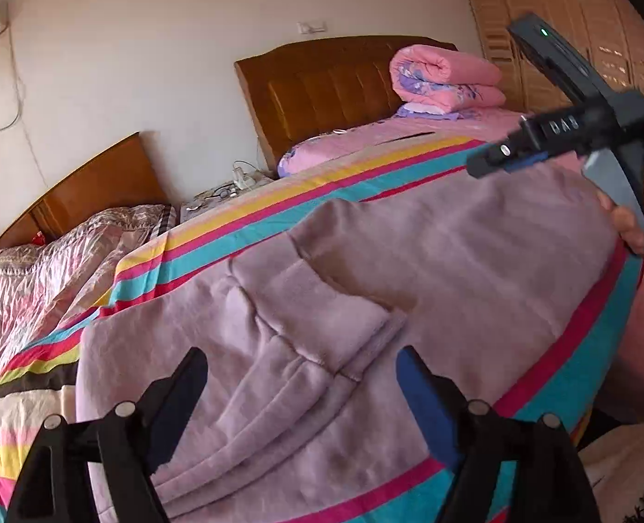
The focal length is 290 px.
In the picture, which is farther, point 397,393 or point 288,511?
point 397,393

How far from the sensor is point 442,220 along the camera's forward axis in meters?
0.283

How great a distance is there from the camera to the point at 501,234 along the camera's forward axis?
24.0 cm

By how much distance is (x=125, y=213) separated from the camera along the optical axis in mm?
1194

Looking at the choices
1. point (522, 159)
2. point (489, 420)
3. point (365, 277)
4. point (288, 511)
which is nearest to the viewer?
point (489, 420)

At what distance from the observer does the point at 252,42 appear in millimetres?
1238

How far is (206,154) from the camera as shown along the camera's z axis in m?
1.436

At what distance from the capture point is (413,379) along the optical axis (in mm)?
95

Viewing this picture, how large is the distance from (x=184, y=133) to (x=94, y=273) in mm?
920

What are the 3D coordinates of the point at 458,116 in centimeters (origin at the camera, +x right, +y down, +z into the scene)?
(73.5, -77.3, 124.0)

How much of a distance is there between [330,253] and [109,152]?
1522 millimetres

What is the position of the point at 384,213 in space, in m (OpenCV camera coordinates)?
(0.073, -0.056, 0.321)

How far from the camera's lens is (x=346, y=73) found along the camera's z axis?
1415 mm

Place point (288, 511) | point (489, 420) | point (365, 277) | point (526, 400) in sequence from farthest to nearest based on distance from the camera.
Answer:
point (365, 277), point (526, 400), point (288, 511), point (489, 420)

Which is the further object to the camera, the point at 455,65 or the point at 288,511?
the point at 455,65

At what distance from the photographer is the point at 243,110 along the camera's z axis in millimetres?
1420

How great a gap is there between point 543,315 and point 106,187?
1736 millimetres

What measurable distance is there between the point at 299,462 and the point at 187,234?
1.374 feet

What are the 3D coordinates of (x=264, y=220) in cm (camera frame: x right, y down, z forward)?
(-8.5, -6.0, 40.9)

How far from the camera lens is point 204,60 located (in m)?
1.177

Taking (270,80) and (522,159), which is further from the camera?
(270,80)

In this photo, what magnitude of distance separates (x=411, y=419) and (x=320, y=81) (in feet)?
5.475

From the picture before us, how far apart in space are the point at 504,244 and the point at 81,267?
1.233m
